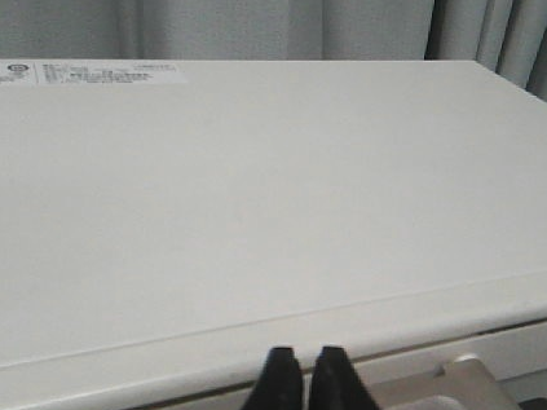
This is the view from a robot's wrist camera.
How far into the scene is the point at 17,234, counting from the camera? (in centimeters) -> 17.4 centimeters
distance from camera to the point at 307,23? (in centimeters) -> 42.8 centimeters
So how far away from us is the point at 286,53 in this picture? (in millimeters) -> 428 millimeters
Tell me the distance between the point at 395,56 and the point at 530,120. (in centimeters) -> 19.7 centimeters
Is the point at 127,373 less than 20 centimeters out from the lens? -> Yes
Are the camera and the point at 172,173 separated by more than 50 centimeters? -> No
